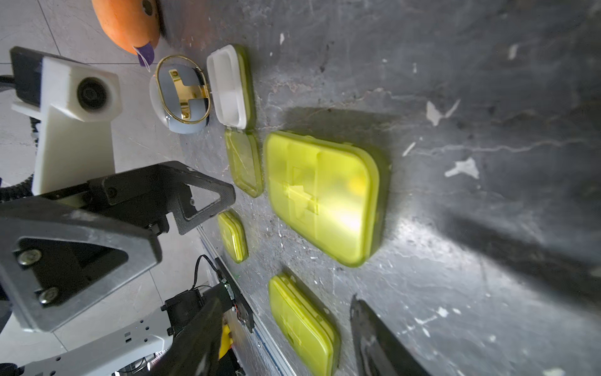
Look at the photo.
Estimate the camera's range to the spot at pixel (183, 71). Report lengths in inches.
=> 10.8 in
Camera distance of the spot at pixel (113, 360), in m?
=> 0.358 m
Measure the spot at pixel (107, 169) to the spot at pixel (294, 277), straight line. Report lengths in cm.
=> 20.0 cm
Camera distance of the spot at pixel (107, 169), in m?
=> 0.164 m
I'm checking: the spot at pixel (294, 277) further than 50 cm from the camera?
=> no
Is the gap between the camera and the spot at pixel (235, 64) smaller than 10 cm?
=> no
